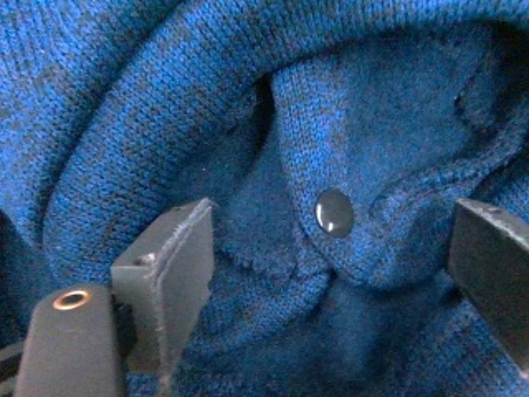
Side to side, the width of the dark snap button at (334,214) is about one centimetre.
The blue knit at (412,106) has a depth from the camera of eleven centimetres.
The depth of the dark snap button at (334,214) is ten centimetres.
